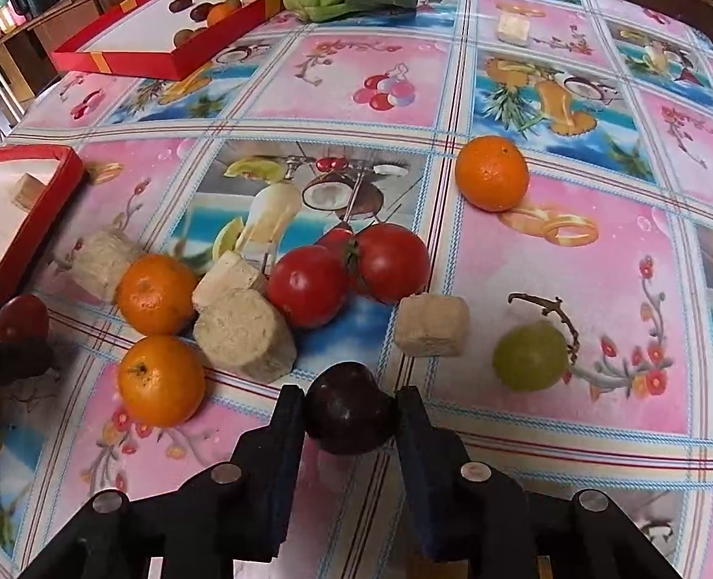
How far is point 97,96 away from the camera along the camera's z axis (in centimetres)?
30.3

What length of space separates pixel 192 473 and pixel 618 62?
434mm

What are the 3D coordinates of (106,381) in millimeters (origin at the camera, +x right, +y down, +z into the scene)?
(-116, 43, 157)

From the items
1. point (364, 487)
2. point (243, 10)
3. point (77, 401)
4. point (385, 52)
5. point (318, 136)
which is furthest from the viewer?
point (243, 10)

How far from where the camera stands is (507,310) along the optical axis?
0.160 metres

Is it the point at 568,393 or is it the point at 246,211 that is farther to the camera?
the point at 246,211

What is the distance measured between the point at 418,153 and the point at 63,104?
37.2 centimetres

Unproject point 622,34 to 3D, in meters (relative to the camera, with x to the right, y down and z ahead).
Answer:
(0.286, -0.273, 0.291)

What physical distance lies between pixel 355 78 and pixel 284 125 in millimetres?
68

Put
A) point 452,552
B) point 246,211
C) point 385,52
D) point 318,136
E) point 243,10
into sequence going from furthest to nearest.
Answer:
1. point 243,10
2. point 385,52
3. point 318,136
4. point 246,211
5. point 452,552

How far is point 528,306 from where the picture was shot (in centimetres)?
16.0

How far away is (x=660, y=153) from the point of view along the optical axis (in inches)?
8.03

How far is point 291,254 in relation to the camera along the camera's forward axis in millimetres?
150

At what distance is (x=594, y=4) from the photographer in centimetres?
31.6

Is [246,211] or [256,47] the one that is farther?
[256,47]

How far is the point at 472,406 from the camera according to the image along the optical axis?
0.467 feet

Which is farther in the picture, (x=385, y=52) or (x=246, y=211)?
(x=385, y=52)

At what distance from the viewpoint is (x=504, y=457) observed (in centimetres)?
13.1

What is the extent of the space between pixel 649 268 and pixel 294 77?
0.261 metres

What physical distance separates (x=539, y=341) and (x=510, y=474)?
50 mm

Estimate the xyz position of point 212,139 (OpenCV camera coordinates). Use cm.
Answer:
(-9.2, -9.7, 23.3)

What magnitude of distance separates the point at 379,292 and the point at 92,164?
246mm

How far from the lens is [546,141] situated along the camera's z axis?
20.9 cm
